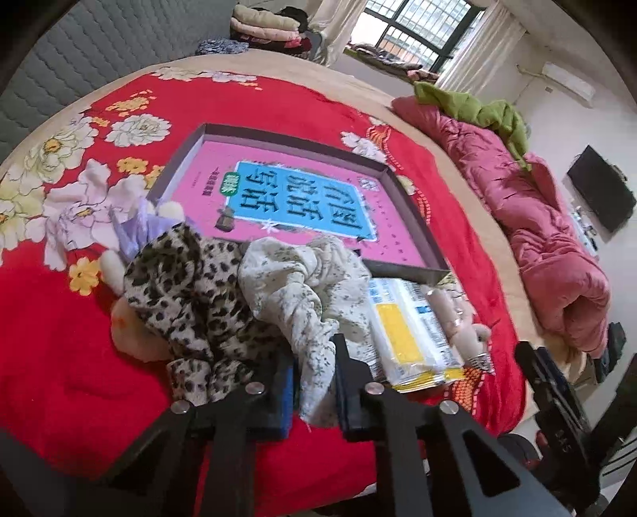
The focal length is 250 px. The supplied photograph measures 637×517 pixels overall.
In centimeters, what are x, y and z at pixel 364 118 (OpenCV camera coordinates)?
(13.1, -43.0, 54.7)

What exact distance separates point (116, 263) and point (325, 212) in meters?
0.218

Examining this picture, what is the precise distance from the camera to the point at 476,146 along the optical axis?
0.718 m

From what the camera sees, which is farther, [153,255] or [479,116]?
[479,116]

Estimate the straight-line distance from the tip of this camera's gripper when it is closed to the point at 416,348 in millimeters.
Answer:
87

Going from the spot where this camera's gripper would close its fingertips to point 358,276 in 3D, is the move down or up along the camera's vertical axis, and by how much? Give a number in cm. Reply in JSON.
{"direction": "up", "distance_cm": 3.6}

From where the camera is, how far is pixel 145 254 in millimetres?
101

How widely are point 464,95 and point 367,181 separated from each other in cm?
97.4

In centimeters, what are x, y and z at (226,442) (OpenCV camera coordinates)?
(-2.4, 4.4, 5.2)

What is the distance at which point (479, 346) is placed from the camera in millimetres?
178

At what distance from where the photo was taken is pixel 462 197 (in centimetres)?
57.9

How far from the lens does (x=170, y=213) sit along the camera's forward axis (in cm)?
13.9

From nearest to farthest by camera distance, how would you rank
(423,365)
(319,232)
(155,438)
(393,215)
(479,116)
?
(155,438)
(423,365)
(319,232)
(393,215)
(479,116)

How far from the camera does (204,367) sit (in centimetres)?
11.5

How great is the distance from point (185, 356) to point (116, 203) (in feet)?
0.631

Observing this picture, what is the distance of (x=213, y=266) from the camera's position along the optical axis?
112mm

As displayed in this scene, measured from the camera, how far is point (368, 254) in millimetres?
257

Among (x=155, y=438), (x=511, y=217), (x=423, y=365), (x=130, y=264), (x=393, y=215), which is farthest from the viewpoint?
(x=511, y=217)

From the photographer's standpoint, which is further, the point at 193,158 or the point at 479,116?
the point at 479,116

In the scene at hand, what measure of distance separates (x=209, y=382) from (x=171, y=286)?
0.178 ft

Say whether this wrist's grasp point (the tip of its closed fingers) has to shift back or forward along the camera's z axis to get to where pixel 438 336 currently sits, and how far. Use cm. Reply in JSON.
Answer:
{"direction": "forward", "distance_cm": 5.1}

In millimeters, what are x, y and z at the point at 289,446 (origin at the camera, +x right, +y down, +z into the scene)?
(-17, 112, 136)

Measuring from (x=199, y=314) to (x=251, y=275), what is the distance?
1.35 inches

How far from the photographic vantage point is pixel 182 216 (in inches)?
5.65

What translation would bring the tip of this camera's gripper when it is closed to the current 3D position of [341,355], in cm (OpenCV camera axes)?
(1.1, -0.3, -3.2)

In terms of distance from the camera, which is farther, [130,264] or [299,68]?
[299,68]

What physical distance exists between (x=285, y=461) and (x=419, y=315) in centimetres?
15.7
